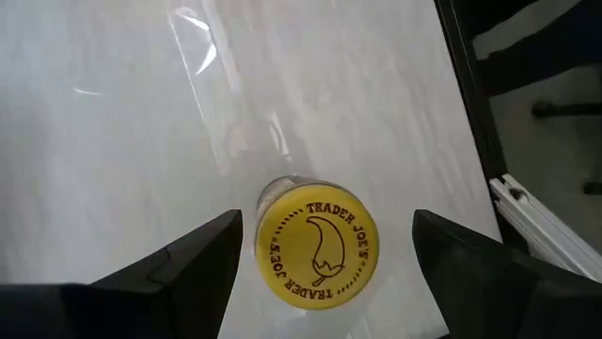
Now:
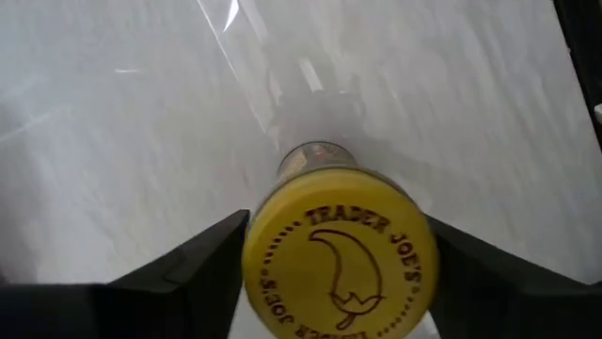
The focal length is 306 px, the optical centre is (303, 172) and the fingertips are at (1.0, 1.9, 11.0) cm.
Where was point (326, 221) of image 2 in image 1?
[318, 212]
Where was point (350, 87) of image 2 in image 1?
[311, 140]
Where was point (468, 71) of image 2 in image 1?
[408, 142]
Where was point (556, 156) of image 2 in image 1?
[466, 212]
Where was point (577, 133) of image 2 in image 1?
[479, 197]
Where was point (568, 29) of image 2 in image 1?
[475, 128]
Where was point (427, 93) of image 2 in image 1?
[377, 153]
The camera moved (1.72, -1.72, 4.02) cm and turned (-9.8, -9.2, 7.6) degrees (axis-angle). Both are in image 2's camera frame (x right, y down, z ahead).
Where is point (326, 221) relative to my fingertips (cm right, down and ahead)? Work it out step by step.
In image 1: (318, 212)
Lens distortion: small
Without the rotation = (318, 212) rotated by (9.8, 9.2, -7.6) degrees = (370, 154)
Parallax in y = 154 - 221 = -67 px
Pixels from centre = 154 - 172 = -18 px
Depth = (focal length * move down - pixels from centre * move ahead) / parallax = (306 * (-1.72) - (-18) * 4.02) / (-67) = (-526.32 - (-72.36)) / (-67) = -453.96 / (-67) = 6.8 cm
Right of the camera = (x - centre x) * depth / focal length = (326 - 303) * 6.8 / 306 = 0.5 cm
Down from the camera = (y - centre y) * depth / focal length = (221 - 172) * 6.8 / 306 = 1.1 cm
Offset = (right, down, depth) - fingertips = (0.5, 1.1, 6.8) - (1.0, 1.9, 11.0) = (-0.5, -0.8, -4.2) cm
Between the fingers? no
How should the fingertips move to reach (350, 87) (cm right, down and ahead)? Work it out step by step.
In image 1: (311, 140)
Lens distortion: small
Without the rotation = (311, 140) rotated by (9.8, 9.2, -7.6) degrees = (354, 80)
Parallax in y = 80 - 87 = -7 px, too small to triangulate
Depth by eye ≈ 17.0 cm
Right of the camera = (x - centre x) * depth / focal length = (350 - 303) * 17.0 / 306 = 2.6 cm
Down from the camera = (y - centre y) * depth / focal length = (87 - 172) * 17.0 / 306 = -4.7 cm
Offset = (right, down, depth) - fingertips = (2.6, -4.7, 17.0) - (1.0, 1.9, 11.0) = (1.6, -6.6, 6.0) cm
Between the fingers? no
